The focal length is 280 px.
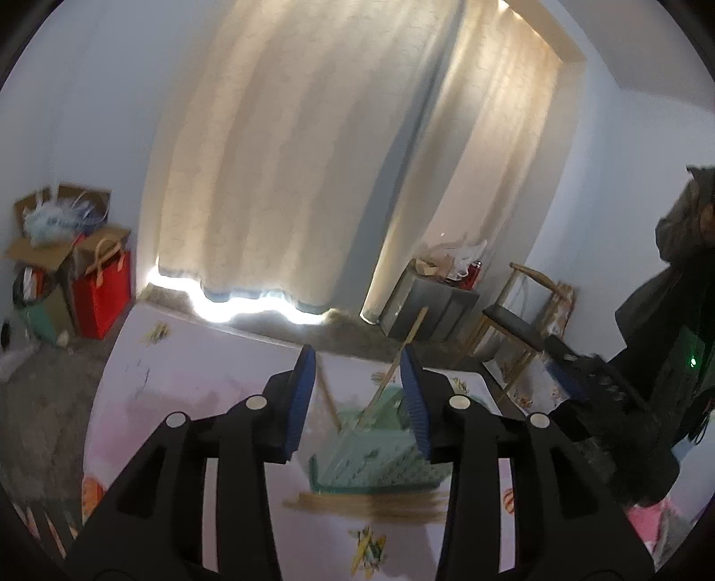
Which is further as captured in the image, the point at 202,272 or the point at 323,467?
the point at 202,272

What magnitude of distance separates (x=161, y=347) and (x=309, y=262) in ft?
3.415

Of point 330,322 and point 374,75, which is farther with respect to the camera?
point 330,322

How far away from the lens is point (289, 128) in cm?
108.0

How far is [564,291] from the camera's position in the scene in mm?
1633

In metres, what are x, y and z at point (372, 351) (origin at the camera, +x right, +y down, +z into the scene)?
(0.080, 0.376, 1.467)

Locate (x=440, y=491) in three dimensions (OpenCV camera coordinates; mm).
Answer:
(121, 302, 300)

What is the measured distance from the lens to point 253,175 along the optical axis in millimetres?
1136

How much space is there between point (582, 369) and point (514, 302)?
1778mm

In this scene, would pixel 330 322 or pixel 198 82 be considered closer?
pixel 198 82

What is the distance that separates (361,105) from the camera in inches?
43.46

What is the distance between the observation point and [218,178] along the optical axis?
1.112m

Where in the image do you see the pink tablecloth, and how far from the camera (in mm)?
(188,393), 314 mm

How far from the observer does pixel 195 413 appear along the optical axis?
0.957 feet

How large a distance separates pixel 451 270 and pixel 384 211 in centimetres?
60.4

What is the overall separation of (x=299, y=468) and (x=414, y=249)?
52.27 inches

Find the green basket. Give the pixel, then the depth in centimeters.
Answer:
[380, 459], 24.2 centimeters

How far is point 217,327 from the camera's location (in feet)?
1.553

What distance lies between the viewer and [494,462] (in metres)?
0.049
